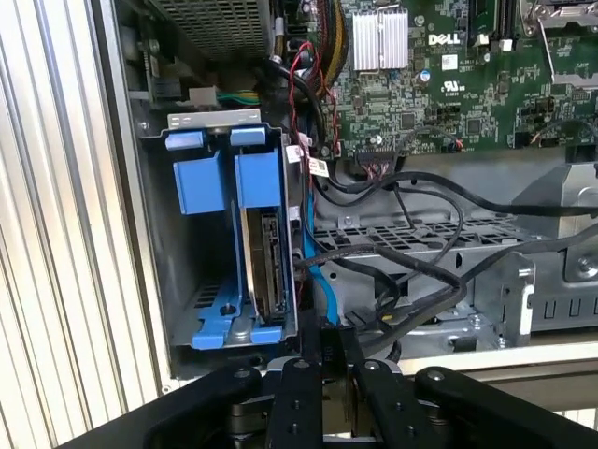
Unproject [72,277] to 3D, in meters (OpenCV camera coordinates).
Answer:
(-0.214, 0.045, 0.347)

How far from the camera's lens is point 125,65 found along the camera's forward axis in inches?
6.43

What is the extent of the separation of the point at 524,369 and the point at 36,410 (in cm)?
43.5

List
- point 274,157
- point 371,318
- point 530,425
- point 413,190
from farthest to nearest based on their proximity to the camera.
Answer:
point 413,190 > point 371,318 > point 274,157 > point 530,425

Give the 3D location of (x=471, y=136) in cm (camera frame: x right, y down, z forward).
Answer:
(15.0, -8.1, 31.8)

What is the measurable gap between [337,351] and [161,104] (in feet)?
0.488

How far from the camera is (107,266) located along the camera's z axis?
34.8 centimetres

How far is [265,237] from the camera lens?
19.4cm

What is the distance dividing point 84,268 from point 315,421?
337mm

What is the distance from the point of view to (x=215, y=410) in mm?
92

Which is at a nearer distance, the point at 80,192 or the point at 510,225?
the point at 510,225

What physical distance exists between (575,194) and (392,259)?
0.133 m

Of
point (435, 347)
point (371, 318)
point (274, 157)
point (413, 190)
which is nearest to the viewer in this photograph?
point (274, 157)

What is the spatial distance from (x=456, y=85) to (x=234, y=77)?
184mm

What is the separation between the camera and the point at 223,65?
28.8cm

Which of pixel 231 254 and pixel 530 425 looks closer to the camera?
pixel 530 425

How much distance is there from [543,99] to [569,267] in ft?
0.488

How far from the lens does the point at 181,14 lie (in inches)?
7.18

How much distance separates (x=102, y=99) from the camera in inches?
12.58

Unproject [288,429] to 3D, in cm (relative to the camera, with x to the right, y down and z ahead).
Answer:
(-0.2, 4.2, 7.7)

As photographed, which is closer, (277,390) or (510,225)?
(277,390)

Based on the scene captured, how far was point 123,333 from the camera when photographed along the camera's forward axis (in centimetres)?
36.1

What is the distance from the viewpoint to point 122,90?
0.159 metres
